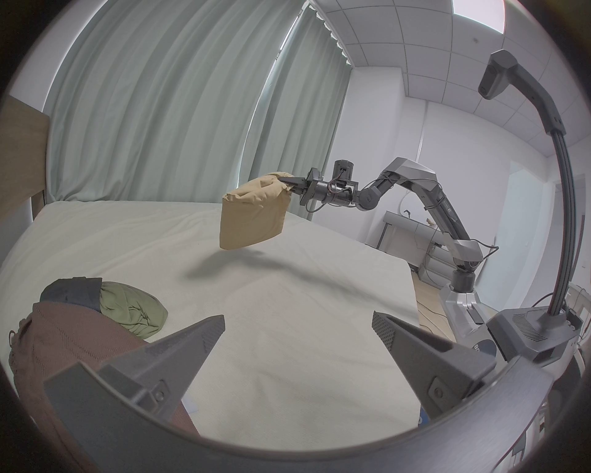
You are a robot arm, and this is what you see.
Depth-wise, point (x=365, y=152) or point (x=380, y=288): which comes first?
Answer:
point (x=380, y=288)
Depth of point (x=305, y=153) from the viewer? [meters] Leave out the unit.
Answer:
1.83
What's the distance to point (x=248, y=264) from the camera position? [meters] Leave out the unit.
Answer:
0.50
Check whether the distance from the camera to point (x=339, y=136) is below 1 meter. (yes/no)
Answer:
no
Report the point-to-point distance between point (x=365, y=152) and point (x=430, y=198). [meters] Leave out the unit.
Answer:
2.05
